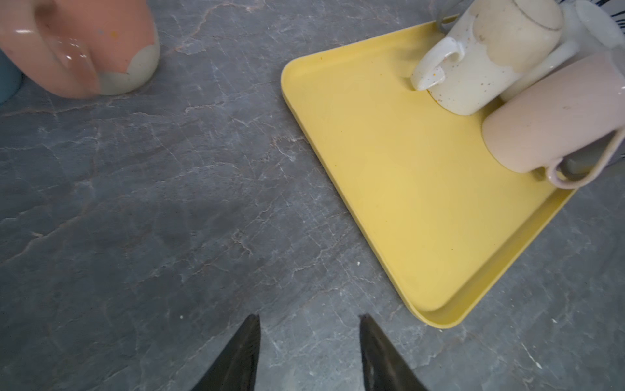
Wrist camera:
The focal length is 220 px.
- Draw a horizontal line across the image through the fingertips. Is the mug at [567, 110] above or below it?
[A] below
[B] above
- B
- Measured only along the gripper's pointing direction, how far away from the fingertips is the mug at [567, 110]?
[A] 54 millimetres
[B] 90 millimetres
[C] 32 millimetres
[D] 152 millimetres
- D
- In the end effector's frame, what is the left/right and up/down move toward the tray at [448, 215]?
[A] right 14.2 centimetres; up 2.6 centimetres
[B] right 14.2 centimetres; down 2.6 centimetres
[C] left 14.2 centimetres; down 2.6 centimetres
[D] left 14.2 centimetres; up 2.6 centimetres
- B
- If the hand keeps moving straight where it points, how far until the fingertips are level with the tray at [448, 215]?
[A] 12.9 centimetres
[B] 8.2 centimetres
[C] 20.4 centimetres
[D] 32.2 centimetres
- A
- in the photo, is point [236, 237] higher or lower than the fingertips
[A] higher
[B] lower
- A
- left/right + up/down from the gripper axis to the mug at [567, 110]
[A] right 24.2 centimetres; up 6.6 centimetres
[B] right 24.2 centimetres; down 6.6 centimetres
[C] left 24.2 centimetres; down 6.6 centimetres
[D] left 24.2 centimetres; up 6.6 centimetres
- A
